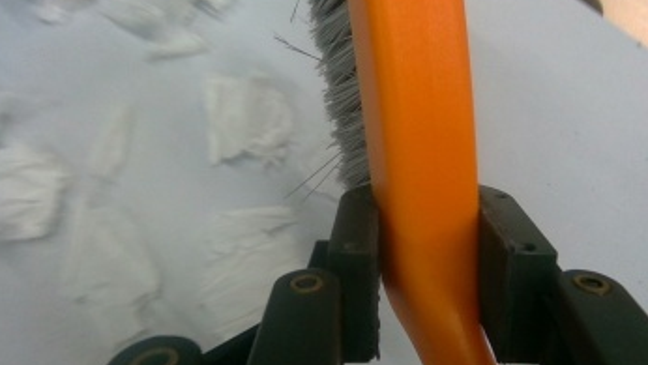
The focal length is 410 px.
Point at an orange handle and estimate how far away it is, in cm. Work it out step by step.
Pixel: (422, 160)
Opposite edges: (378, 204), (479, 190)
Apparent size = √((479 - 378)² + (204 - 190)²) = 102 px
Actual size ≈ 2.2 cm
Distance from the camera = focal length · actual size / apparent size = 410 · 2.2 / 102 = 8.8 cm
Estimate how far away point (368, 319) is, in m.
0.076
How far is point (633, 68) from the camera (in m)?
0.259
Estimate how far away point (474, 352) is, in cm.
9.0
